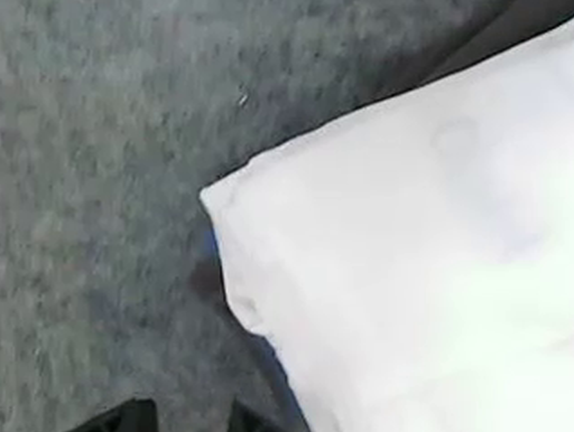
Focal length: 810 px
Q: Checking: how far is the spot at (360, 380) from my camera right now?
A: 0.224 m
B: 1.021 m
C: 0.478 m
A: A: 0.224 m
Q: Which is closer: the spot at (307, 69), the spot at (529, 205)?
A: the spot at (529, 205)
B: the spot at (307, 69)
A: A: the spot at (529, 205)
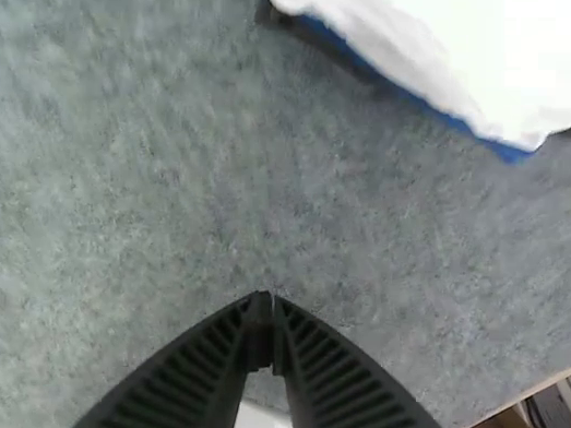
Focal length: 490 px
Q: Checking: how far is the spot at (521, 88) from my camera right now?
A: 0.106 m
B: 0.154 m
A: B: 0.154 m
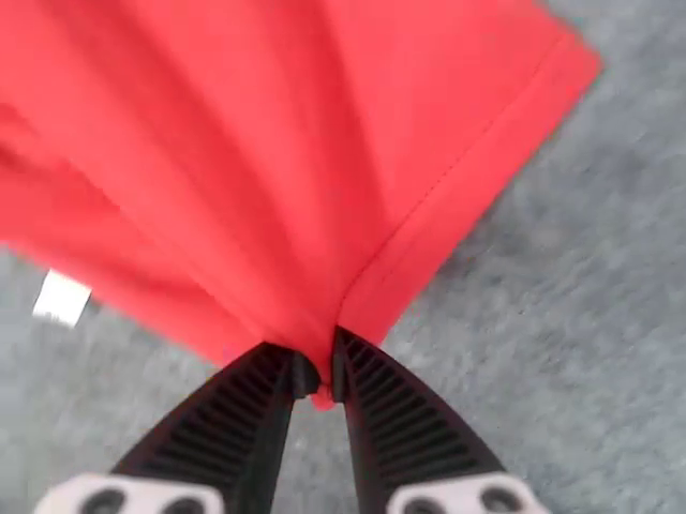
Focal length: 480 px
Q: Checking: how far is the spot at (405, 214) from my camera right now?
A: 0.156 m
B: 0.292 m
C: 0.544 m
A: A: 0.156 m
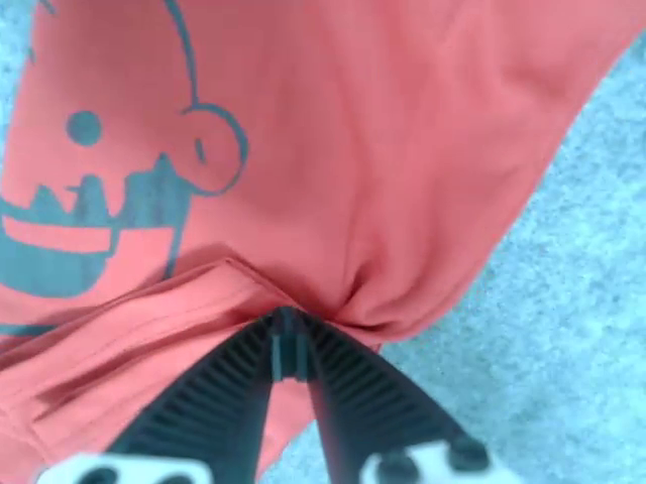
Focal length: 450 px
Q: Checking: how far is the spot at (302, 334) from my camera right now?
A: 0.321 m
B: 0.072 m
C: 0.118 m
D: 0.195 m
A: C: 0.118 m
